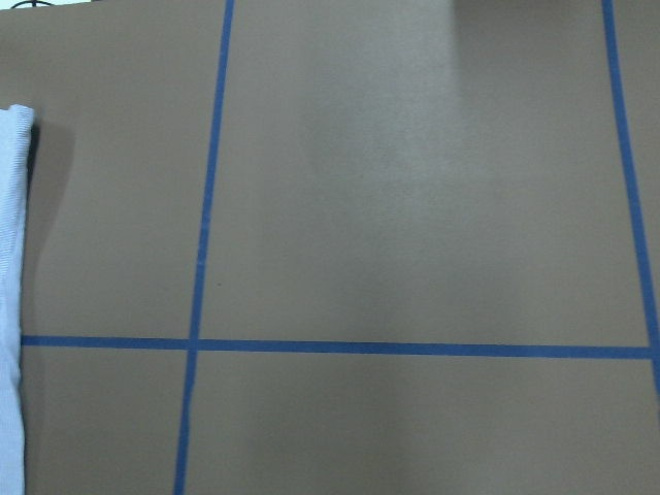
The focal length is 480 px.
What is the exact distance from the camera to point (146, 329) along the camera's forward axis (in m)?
0.455

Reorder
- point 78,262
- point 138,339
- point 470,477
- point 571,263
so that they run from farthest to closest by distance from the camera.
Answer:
point 78,262 > point 138,339 > point 571,263 > point 470,477

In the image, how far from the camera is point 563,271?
41.8 cm

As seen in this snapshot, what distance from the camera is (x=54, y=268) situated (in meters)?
0.486

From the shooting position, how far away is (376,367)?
0.418m

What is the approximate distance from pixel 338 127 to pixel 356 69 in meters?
0.068

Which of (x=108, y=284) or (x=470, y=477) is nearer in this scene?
(x=470, y=477)

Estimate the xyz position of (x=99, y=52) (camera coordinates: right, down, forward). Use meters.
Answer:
(-0.268, -0.224, 0.550)

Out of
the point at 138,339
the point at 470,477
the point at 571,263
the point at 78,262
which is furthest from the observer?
the point at 78,262

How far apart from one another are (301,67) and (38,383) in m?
0.410

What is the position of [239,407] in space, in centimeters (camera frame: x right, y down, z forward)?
(-8.1, 14.4, 42.4)

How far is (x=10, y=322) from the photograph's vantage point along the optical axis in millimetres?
460

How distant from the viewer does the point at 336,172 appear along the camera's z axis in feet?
1.546

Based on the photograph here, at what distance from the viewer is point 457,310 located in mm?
421

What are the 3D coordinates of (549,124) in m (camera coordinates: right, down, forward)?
(0.208, -0.116, 0.456)

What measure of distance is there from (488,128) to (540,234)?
115 millimetres

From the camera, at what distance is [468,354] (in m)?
0.411

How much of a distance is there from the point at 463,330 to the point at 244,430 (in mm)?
211

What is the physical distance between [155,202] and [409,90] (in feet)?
0.933

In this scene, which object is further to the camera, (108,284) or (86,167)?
(86,167)

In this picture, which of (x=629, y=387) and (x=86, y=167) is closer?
(x=629, y=387)

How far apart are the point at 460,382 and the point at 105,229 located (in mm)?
376

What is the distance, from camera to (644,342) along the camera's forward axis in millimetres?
395
